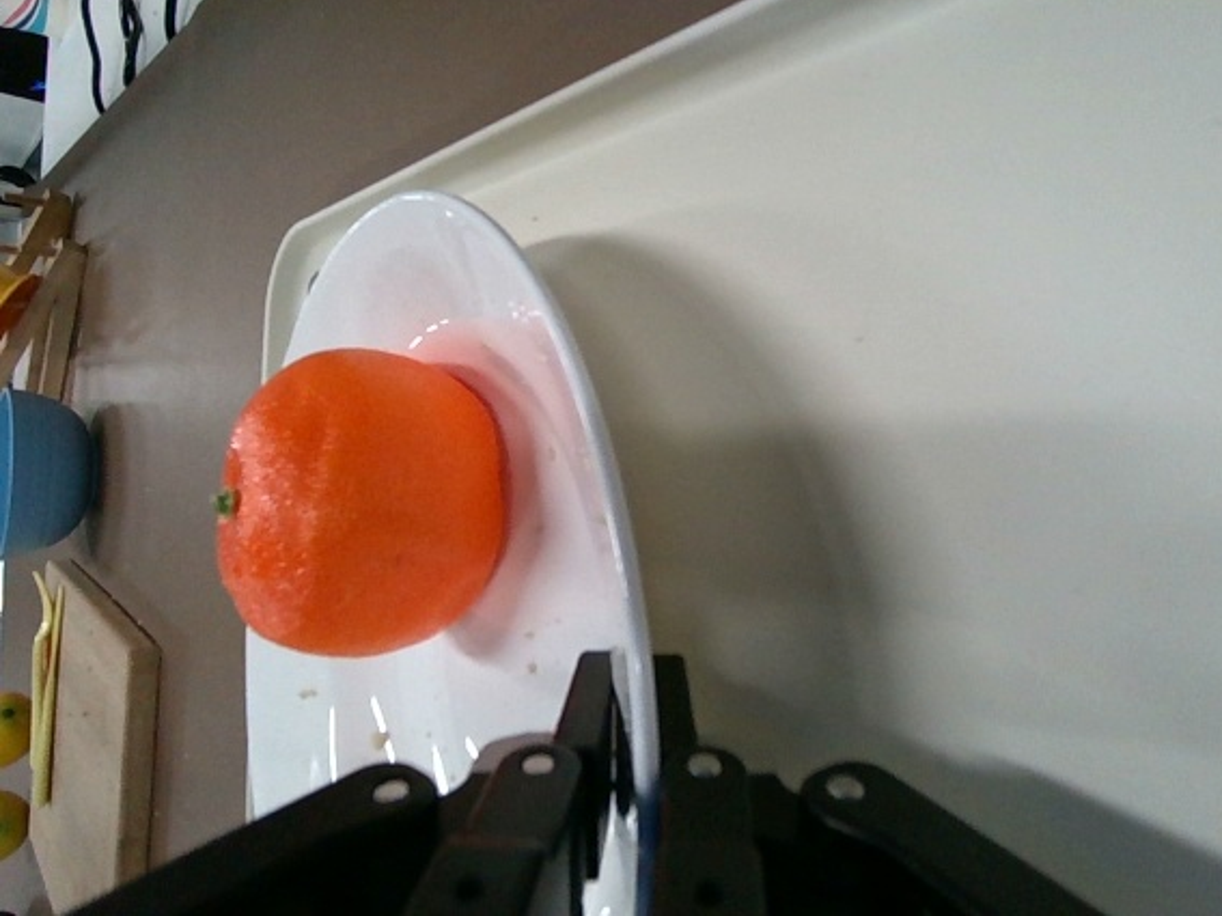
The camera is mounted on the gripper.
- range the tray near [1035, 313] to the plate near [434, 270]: 145 mm
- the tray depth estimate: 129 mm
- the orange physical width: 68 mm
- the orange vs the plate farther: The plate
